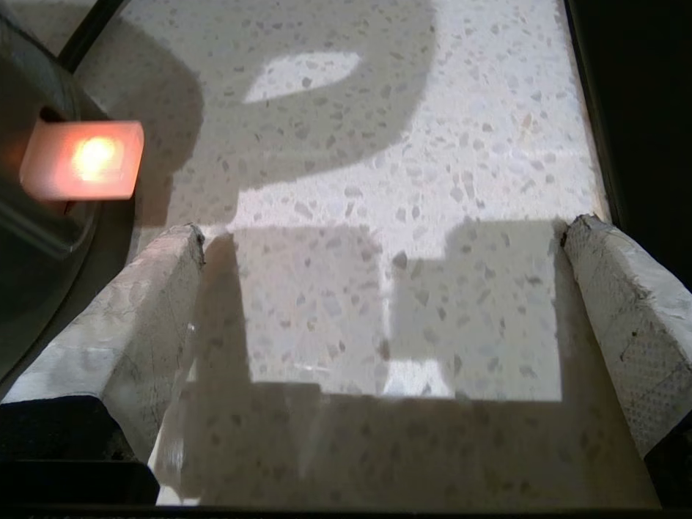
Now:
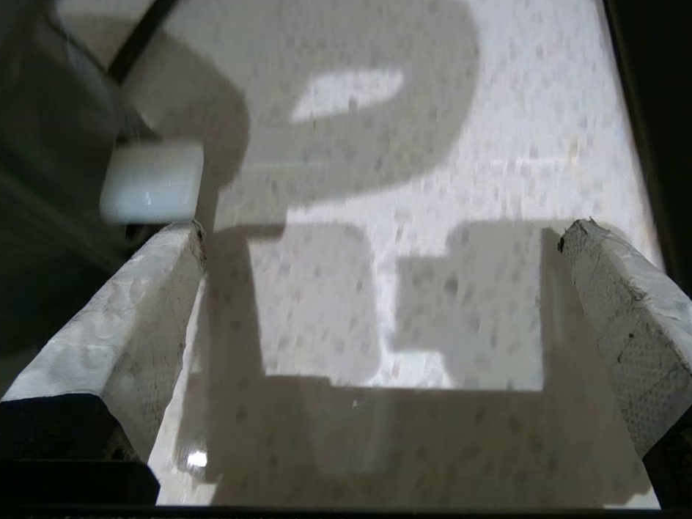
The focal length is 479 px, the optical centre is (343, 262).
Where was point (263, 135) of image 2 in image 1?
[217, 118]
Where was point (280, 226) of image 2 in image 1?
[231, 207]
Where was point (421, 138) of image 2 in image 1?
[374, 115]
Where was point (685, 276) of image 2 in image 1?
hidden
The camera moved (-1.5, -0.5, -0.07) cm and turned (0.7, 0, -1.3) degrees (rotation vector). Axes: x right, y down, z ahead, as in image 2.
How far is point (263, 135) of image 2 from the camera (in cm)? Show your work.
Match in image 1: (217, 118)
Lens distortion: small
With the camera's turn undone = (217, 118) rotated by (-0.7, 0, 1.3) degrees = (221, 122)
Disparity in x = 221 - 263 = -42 px
Pixels from centre = 221 - 343 = -122 px
Depth = (focal length * move right - pixels from centre * move ahead) / disparity = (479 * (-1.5) - (-122) * (-0.07)) / (-42) = (-718.5 - 8.54) / (-42) = -727.04 / (-42) = 17.3 cm
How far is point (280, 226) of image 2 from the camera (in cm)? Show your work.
Match in image 1: (231, 207)
Lens distortion: small
With the camera's turn undone = (231, 207) rotated by (-0.7, 0, 1.3) degrees = (232, 210)
Disparity in x = 232 - 280 = -48 px
Pixels from centre = 232 - 343 = -111 px
Depth = (focal length * move right - pixels from centre * move ahead) / disparity = (479 * (-1.5) - (-111) * (-0.07)) / (-48) = (-718.5 - 7.77) / (-48) = -726.27 / (-48) = 15.1 cm
